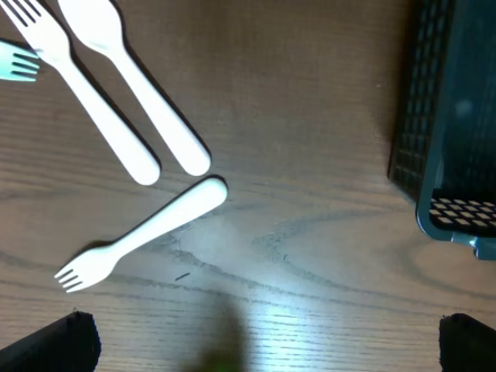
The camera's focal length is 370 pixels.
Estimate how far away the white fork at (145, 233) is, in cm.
31.0
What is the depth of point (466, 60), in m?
0.276
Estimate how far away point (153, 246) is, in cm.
30.0
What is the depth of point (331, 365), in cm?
33.5
